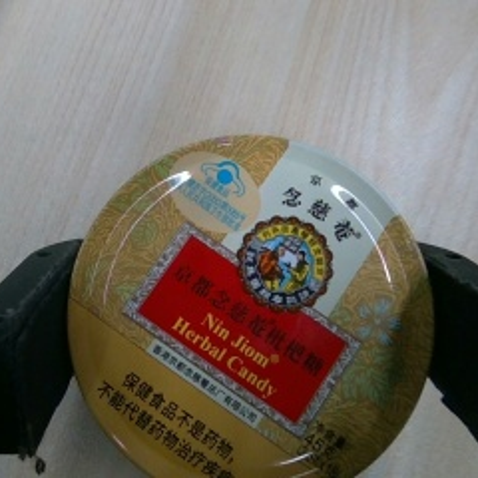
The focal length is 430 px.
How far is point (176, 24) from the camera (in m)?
0.12
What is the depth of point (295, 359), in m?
0.08
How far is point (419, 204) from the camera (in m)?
0.11
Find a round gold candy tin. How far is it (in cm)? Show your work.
Location: (251, 301)
Opposite edges: (70, 306), (429, 306)
Size in pixels = 429 - 70 = 359 px
True size ≈ 6.6 cm
Depth = focal length · true size / size in pixels = 430 · 6.6 / 359 = 7.9 cm
